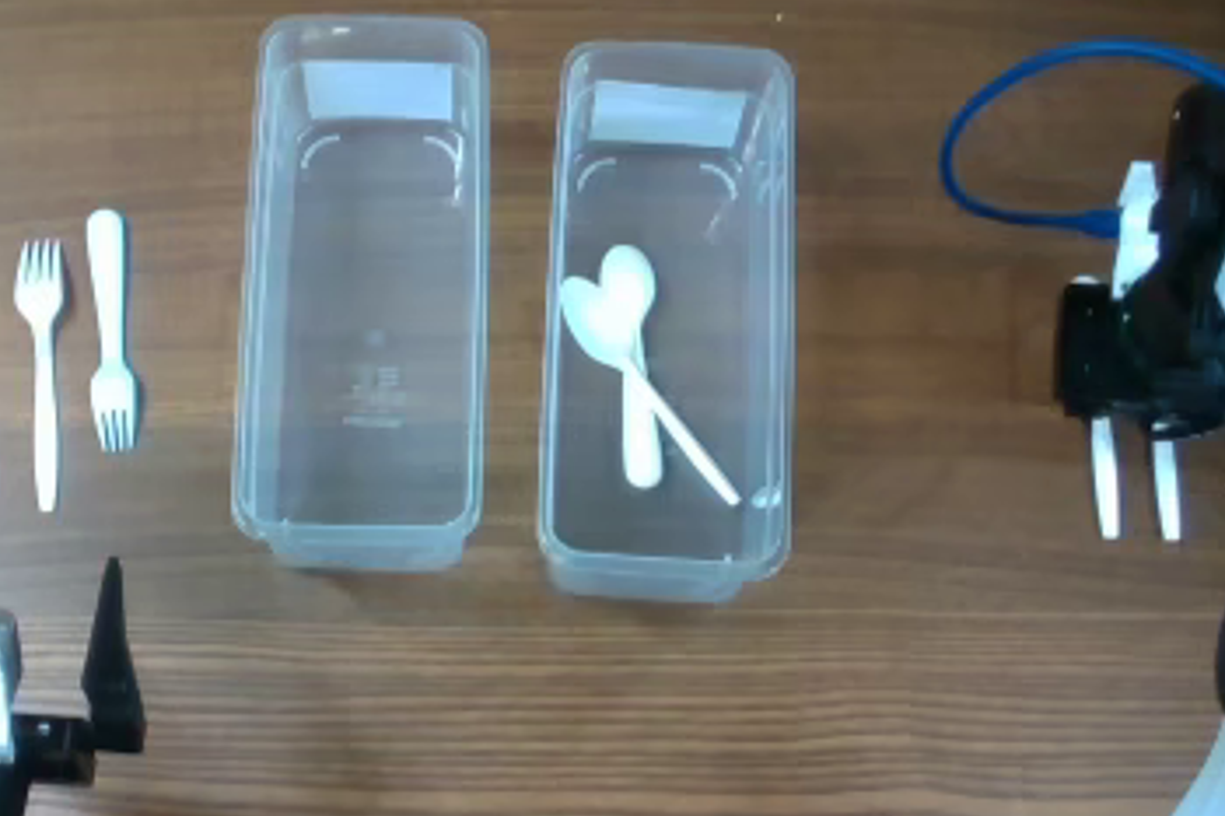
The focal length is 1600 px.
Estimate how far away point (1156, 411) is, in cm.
86.0
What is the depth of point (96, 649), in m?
0.705
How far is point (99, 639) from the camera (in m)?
0.710
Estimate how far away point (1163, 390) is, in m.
0.841
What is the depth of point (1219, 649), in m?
0.572
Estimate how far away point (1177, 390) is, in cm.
84.0
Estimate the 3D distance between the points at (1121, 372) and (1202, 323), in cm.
9.4
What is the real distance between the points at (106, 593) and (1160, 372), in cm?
54.2
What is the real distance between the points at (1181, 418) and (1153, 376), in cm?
4.7
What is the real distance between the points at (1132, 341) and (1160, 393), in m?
0.042
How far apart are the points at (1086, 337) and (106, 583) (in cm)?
53.5
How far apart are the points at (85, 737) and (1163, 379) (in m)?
0.571
